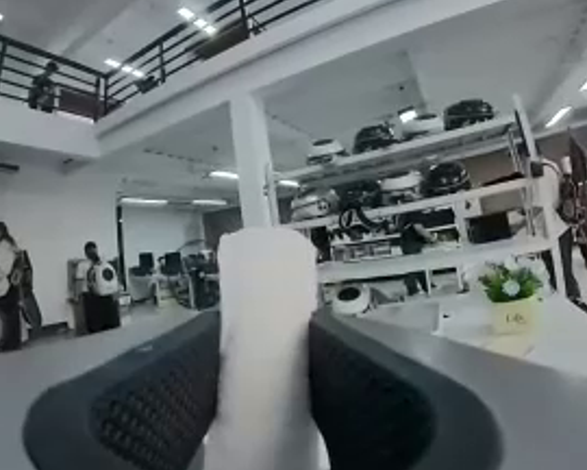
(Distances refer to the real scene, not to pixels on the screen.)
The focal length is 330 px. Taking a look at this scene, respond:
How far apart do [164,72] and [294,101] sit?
1.626 meters

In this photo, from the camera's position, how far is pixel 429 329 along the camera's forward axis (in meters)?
0.689

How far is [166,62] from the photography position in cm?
334.4

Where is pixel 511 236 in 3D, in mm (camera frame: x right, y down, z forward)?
(1850, 83, 2585)

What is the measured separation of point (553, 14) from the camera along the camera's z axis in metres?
2.066

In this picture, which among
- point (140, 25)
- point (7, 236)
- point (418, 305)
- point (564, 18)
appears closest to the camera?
point (418, 305)

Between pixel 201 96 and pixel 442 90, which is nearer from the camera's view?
pixel 201 96

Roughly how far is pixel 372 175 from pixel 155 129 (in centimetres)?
232.8

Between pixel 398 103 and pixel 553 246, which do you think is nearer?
pixel 553 246

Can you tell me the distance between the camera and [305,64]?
7.693ft

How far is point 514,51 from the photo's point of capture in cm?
266.7

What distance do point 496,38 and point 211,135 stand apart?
11.595 ft

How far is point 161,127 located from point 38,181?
2690mm

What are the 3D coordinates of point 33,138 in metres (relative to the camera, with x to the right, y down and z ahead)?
(-3.134, -1.013, 3.168)

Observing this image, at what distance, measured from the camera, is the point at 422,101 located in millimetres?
3670

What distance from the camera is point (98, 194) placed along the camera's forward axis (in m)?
5.103

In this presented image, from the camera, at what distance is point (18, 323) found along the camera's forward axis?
314.3 cm
